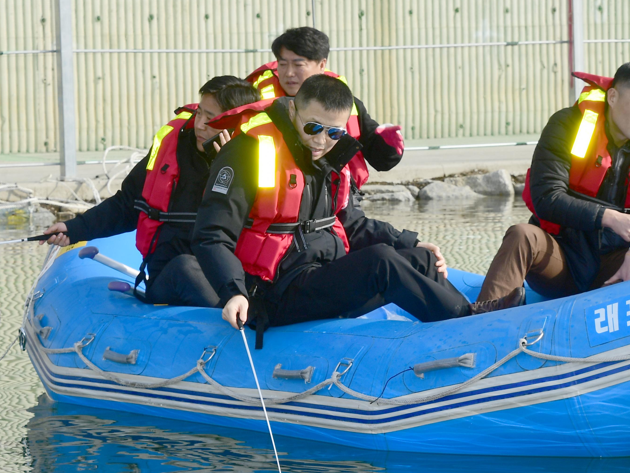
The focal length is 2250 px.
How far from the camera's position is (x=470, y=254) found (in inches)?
484

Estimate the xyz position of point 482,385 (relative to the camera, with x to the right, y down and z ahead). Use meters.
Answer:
(0.46, 0.41, 6.20)

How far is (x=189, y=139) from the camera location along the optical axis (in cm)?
763

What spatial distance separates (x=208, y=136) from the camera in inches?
296

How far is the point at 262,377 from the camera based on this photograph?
672 cm

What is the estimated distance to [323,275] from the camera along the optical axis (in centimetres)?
670

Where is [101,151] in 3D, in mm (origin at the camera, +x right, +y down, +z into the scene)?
(-1832, -729, 19351)

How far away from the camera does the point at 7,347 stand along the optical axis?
29.7ft

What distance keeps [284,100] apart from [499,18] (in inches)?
559

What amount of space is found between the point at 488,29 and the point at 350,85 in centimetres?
138

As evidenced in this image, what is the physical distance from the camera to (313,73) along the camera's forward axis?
842 centimetres

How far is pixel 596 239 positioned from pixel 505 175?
9571 mm

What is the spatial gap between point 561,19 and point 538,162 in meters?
13.2

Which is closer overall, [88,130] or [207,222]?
[207,222]

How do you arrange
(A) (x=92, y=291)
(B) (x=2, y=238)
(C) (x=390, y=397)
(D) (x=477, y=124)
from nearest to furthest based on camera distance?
(C) (x=390, y=397), (A) (x=92, y=291), (B) (x=2, y=238), (D) (x=477, y=124)

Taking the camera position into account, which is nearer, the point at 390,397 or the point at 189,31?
the point at 390,397

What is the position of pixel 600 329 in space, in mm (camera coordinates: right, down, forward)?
(757, 246, 5980)

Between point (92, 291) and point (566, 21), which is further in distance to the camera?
point (566, 21)

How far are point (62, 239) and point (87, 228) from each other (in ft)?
0.39

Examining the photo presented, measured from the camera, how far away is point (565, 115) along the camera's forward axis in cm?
759

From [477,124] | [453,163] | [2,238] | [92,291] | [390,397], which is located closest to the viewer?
[390,397]

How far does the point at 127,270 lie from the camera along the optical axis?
28.3 feet

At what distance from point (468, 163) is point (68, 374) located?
10.0 metres
